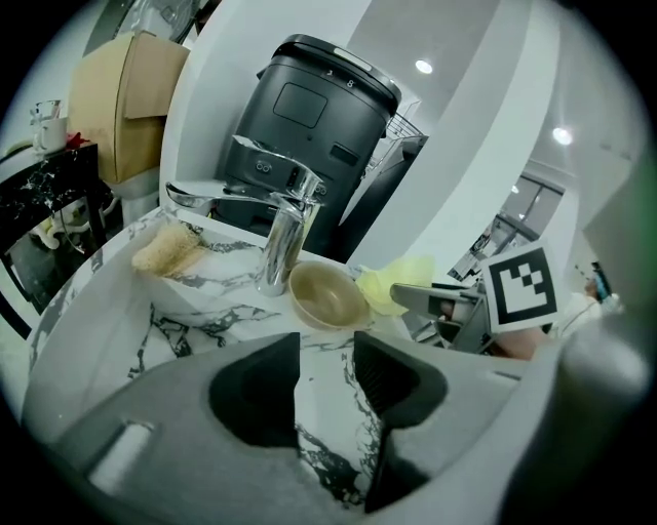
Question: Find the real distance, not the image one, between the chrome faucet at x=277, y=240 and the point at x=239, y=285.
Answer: 10 cm.

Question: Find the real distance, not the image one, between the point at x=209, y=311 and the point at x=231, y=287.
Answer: 6 cm.

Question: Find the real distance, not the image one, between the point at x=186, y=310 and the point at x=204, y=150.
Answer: 67 cm.

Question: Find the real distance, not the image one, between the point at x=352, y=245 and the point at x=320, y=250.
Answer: 21 cm.

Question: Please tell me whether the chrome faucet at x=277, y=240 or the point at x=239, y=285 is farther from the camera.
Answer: The point at x=239, y=285.

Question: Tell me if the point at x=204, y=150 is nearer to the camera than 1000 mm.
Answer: Yes.

